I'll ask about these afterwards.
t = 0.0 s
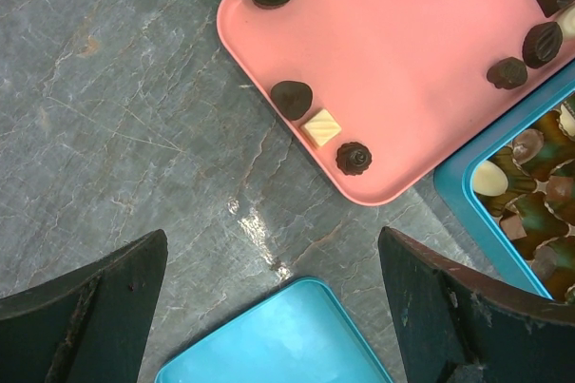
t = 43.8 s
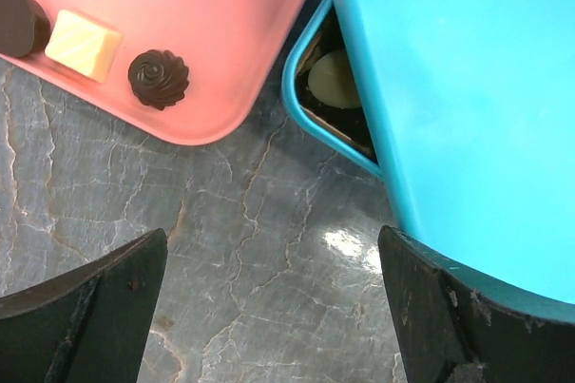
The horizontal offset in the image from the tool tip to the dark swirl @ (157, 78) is 5.4cm to the left.
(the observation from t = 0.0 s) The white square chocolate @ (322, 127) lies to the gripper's right.
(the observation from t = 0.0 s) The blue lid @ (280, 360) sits 23.3cm from the gripper's fingertips.
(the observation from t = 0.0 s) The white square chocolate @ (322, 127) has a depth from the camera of 30.5cm.
